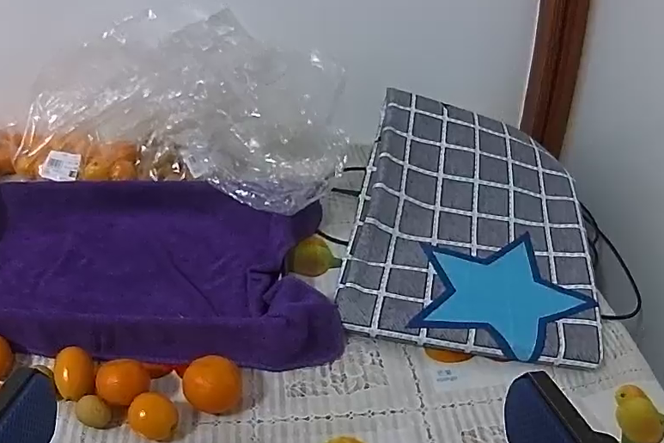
Does a leftward nudge carry the biggest orange at column 210, row 382 toward the centre or away from the centre of the image?
Options: away from the centre | toward the centre
away from the centre
Pulling the biggest orange at column 210, row 382 to centre it in the picture: is the trailing edge its right or left side?
Options: right | left
left
If the image is read out row by row starting from the top, is the biggest orange at column 210, row 382 reached before the blue star?
Options: no | yes
no
On which side should I place a label so it stays clear of the purple towel at column 167, row 273, right or left?
Options: left | right
right
